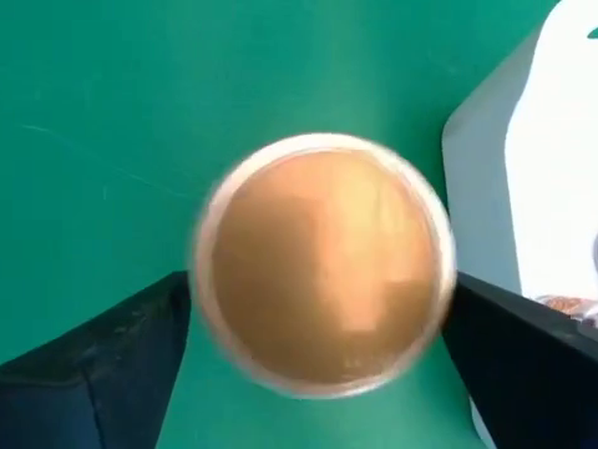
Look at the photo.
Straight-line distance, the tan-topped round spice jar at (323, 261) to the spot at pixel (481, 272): 0.118 m.
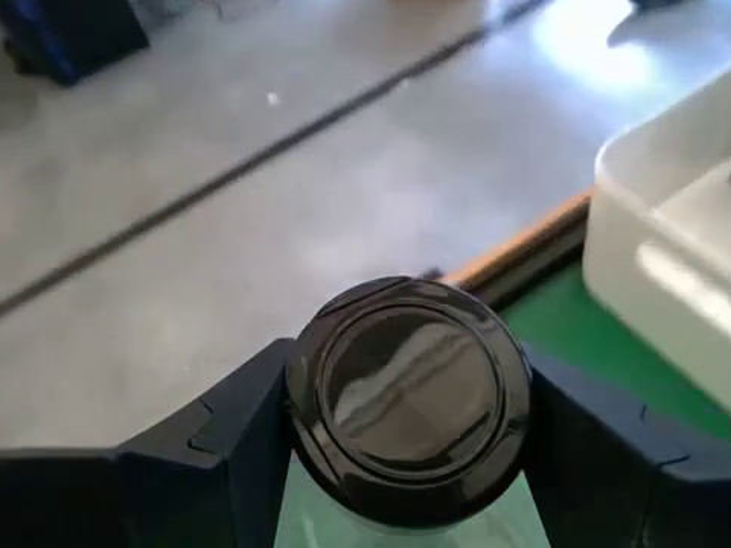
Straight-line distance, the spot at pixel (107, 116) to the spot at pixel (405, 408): 2.532 m.
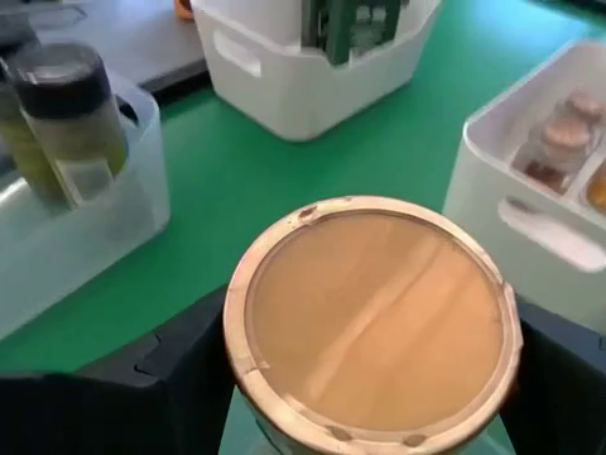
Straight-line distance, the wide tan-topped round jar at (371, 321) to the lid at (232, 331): 0.026 m.
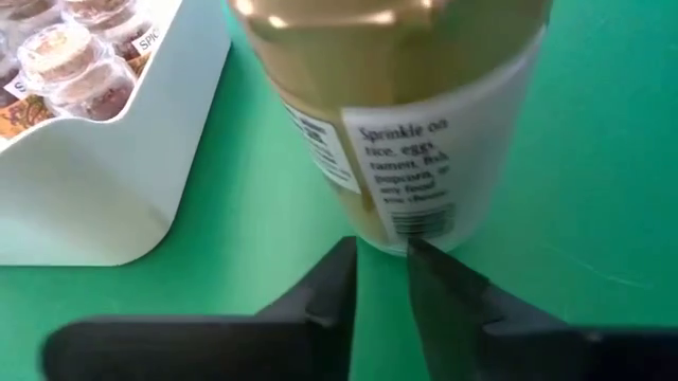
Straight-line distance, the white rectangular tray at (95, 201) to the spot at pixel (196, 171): 0.063 m.
